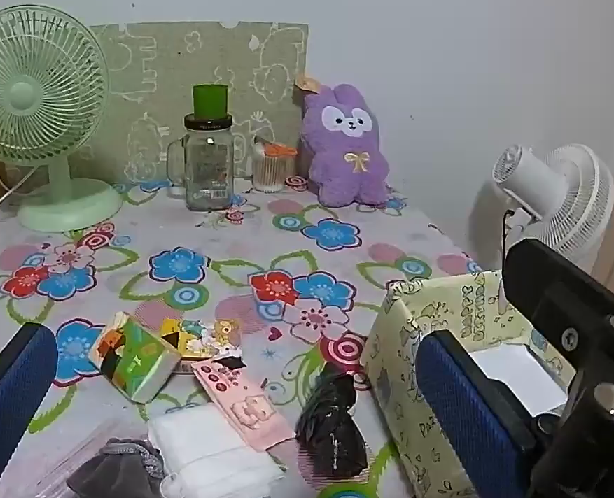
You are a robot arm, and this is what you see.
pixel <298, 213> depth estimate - 65.2 cm
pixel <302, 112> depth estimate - 74.7 cm
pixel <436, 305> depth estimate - 34.1 cm
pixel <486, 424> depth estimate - 7.6 cm
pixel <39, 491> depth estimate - 22.3 cm
